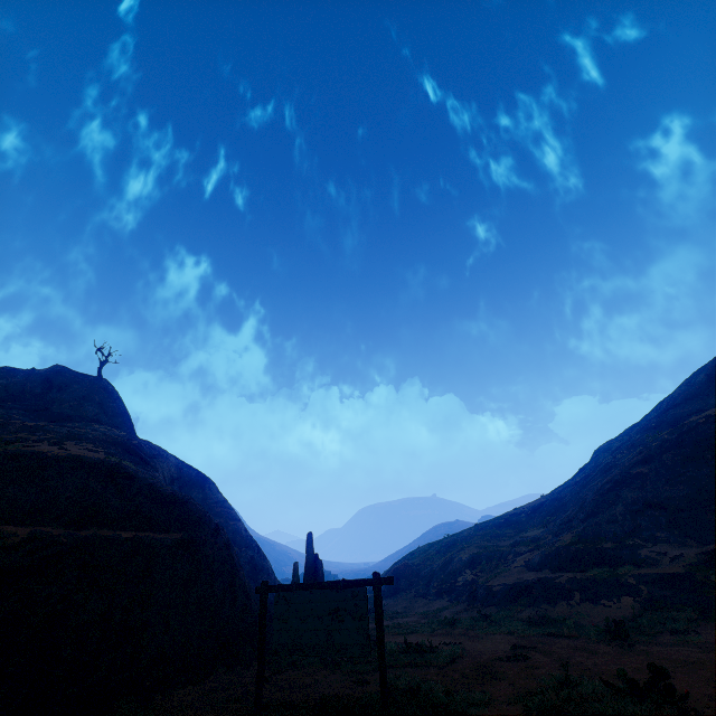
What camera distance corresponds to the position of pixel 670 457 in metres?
23.0

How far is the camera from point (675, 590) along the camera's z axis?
14062 millimetres

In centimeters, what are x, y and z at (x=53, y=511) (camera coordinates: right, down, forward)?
(-959, 484, 1126)

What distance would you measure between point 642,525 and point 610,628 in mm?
11521

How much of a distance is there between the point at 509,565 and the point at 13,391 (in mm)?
41160

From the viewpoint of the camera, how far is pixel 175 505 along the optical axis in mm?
14562

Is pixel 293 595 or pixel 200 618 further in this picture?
pixel 200 618

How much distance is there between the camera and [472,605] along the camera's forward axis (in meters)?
22.5

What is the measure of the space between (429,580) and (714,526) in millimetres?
21858

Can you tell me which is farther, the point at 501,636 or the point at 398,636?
the point at 398,636

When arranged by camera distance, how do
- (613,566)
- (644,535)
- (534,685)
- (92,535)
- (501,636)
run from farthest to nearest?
1. (644,535)
2. (613,566)
3. (501,636)
4. (92,535)
5. (534,685)

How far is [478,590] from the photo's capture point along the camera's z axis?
2389 cm

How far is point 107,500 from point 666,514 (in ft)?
90.6

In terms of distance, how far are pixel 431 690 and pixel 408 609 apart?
22.9 meters

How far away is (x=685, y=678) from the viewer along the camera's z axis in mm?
7539

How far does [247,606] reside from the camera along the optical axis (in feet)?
43.1

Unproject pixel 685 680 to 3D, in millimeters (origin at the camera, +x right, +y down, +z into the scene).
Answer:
(6777, 6684, 7414)

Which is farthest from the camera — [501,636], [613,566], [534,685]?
[613,566]

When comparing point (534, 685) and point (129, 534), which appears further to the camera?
point (129, 534)

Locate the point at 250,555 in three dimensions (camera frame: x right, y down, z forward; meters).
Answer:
(-8.81, 16.11, 29.20)

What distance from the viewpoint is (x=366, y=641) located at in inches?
274

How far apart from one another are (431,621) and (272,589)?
14.6 m

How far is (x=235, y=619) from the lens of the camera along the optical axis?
12.1 metres
